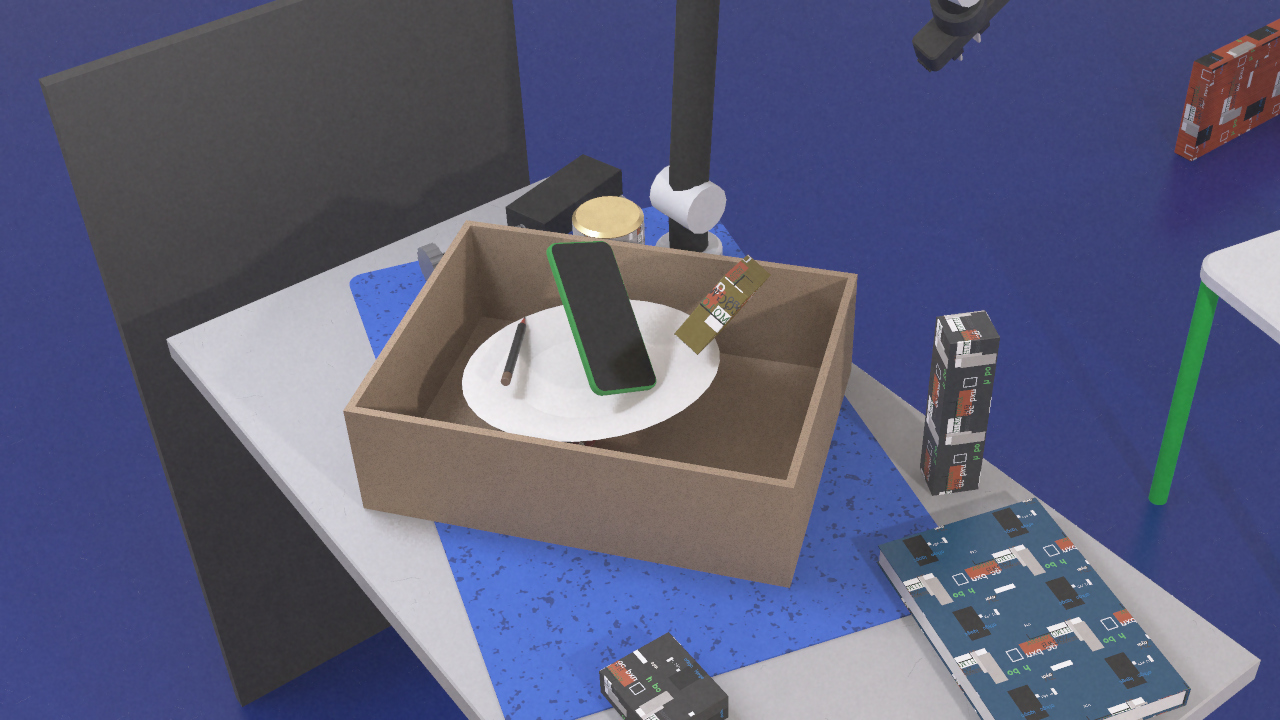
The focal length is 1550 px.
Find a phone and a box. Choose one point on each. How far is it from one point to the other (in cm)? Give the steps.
Phone: pixel (601, 317), depth ≈ 141.9 cm
Box: pixel (722, 304), depth ≈ 139.4 cm
Gap in the image plane ≈ 11.0 cm
Depth gap = 141.9 − 139.4 = 2.5 cm
Distance = √(gap in the image plane² + depth gap²) = √(11.0² + 2.5²) = 11.3 cm
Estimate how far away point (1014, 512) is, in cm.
136.8
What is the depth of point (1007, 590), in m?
1.30
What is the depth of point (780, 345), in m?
1.55
